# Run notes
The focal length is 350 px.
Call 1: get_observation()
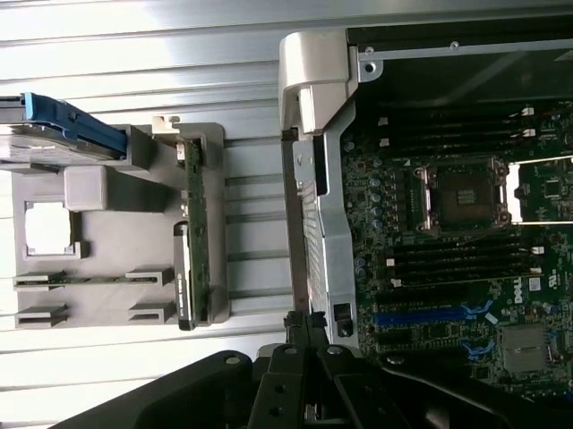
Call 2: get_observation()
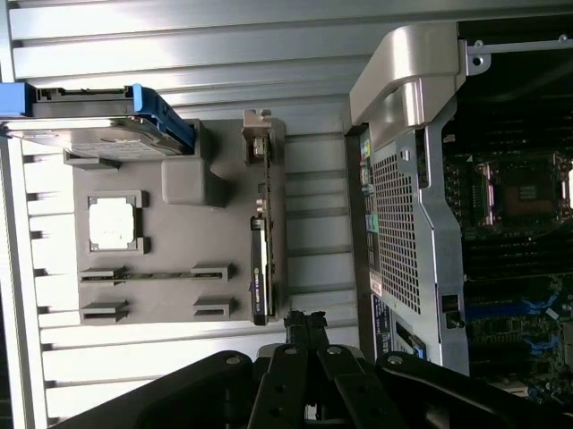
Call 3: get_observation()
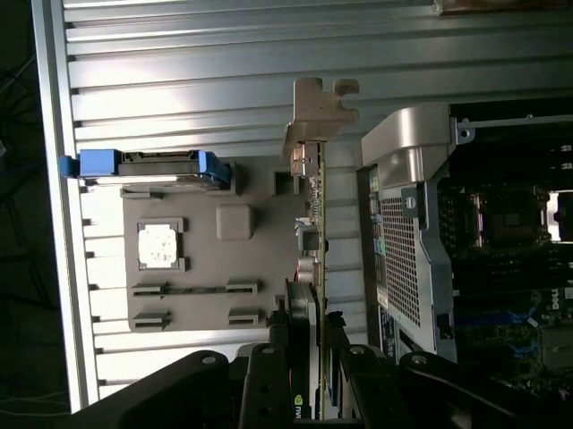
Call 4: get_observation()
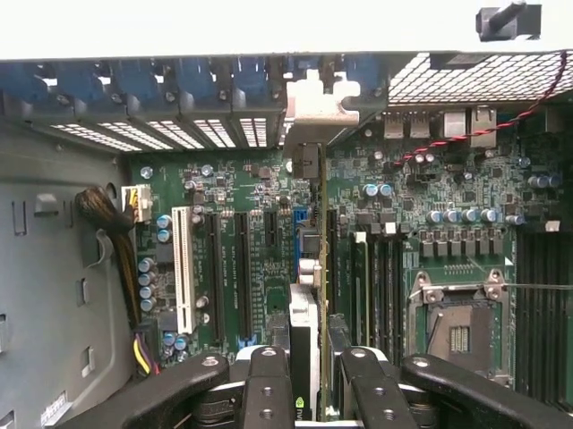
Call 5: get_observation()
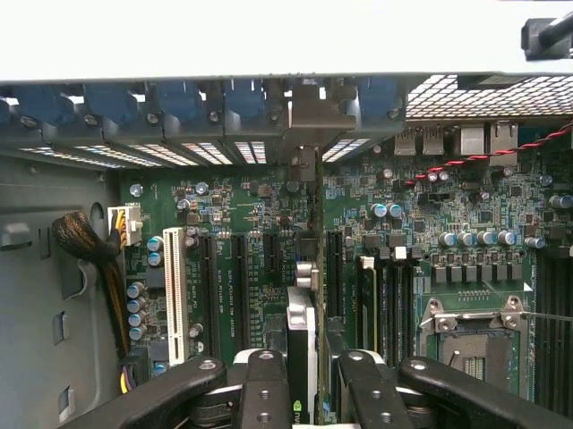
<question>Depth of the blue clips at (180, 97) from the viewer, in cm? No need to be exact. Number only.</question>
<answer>11</answer>
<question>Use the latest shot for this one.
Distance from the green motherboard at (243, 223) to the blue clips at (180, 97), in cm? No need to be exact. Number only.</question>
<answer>13</answer>
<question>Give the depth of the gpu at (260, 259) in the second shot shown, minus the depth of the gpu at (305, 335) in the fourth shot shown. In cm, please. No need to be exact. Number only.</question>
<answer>16</answer>
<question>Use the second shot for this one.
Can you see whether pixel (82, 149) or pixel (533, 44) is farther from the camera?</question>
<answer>pixel (82, 149)</answer>
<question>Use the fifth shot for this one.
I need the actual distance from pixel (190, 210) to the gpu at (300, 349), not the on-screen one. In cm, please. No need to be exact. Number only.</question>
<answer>13</answer>
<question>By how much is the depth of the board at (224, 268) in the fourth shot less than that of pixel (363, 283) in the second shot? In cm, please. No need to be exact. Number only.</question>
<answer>11</answer>
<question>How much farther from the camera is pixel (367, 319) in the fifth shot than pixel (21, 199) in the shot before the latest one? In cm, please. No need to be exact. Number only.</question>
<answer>8</answer>
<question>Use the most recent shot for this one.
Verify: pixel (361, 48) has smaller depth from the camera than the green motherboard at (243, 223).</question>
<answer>yes</answer>
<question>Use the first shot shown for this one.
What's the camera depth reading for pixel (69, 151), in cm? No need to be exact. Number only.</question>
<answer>28</answer>
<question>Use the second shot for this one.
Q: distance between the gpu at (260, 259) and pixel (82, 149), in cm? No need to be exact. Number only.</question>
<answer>17</answer>
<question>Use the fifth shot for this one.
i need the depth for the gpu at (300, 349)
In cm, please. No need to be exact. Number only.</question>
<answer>13</answer>
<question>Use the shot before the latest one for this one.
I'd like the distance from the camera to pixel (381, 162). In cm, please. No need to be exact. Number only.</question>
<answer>25</answer>
